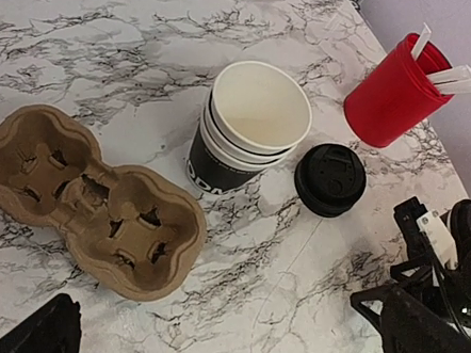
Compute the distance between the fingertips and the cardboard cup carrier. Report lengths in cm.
23.2 centimetres
